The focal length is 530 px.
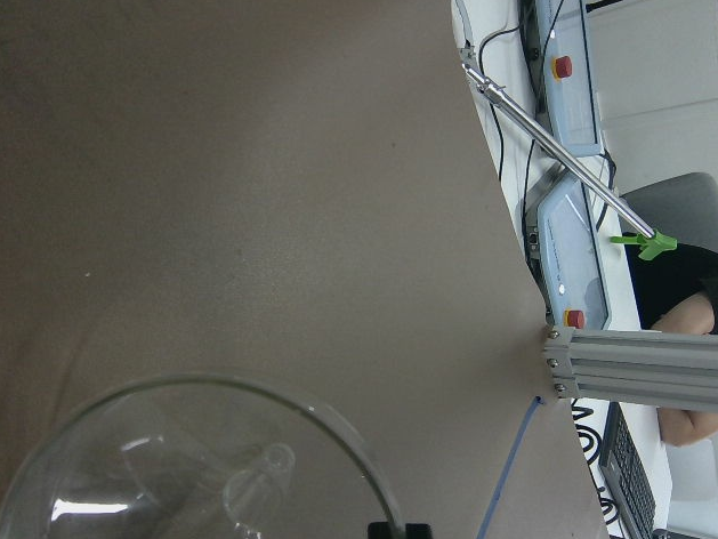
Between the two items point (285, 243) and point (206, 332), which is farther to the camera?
point (285, 243)

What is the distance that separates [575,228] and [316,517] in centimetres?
68.9

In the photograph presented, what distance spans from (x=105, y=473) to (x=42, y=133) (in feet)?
0.372

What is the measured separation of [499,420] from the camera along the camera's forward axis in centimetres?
42.7

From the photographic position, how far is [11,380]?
160 millimetres

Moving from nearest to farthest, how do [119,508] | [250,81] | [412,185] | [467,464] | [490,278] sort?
1. [119,508]
2. [250,81]
3. [412,185]
4. [467,464]
5. [490,278]

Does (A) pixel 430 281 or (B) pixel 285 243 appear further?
(A) pixel 430 281

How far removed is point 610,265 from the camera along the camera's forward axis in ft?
3.323

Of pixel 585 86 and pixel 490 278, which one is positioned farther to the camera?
pixel 585 86

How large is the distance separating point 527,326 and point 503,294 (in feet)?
0.183

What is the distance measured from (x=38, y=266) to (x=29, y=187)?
0.025 m

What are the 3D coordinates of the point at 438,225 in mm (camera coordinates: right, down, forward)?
(55, -30, 364)

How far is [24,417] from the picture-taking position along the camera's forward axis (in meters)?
0.162

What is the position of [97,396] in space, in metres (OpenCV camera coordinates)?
(-0.088, 0.043, 0.179)

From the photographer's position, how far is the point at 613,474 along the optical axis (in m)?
0.943

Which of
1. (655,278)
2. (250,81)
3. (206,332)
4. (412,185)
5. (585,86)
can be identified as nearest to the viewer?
(206,332)

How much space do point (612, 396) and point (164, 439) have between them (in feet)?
1.374

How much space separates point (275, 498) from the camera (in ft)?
0.768

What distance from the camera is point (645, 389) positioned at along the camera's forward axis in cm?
46.1

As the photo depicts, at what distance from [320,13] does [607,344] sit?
36.6 cm

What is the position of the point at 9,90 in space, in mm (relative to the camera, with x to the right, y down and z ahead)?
(-108, -55, 164)

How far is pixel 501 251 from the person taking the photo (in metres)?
0.440

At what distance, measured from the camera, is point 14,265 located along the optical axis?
162 millimetres
